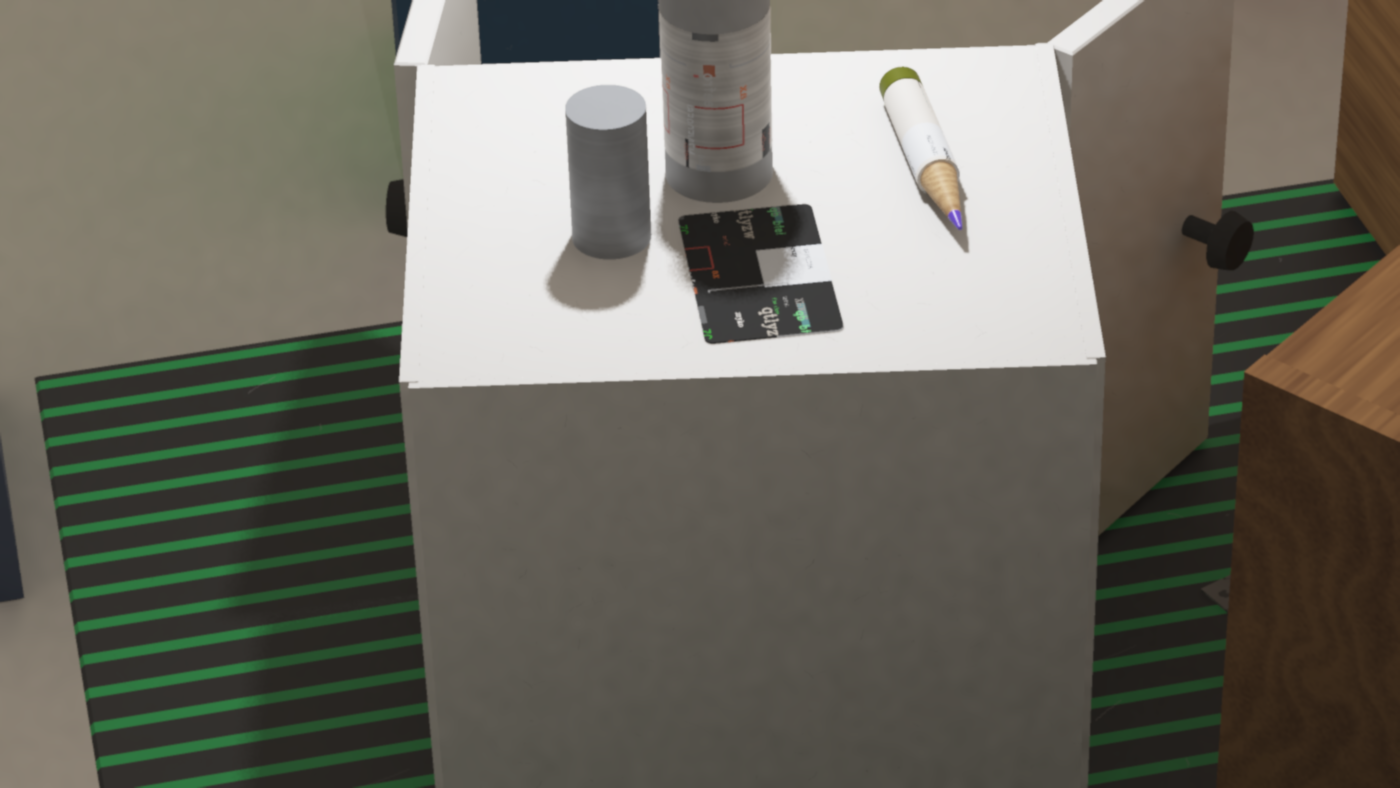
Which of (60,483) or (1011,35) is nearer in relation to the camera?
(60,483)

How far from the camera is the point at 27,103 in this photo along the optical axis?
12.498 feet

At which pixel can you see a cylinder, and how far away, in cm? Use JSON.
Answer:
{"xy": [608, 171], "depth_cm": 160.0}

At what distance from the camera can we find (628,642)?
1642 millimetres

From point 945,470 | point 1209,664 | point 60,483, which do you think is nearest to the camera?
point 945,470

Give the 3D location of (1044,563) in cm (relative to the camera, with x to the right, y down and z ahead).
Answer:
(13.5, 6.7, 162.2)

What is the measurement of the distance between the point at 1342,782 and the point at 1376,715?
45mm

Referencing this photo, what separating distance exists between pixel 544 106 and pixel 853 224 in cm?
15.4

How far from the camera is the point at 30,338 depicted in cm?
351.9

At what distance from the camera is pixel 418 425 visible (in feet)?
5.161

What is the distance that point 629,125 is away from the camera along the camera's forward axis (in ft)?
5.218

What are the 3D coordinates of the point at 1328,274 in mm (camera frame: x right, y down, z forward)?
(319, -61, 2094)

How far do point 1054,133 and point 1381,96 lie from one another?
0.429 meters

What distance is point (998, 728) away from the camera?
167.4cm

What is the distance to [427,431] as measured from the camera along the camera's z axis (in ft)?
5.167

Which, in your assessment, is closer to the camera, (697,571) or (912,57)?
(697,571)

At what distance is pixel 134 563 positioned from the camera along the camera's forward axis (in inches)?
76.24

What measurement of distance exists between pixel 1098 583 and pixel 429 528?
42.0 centimetres
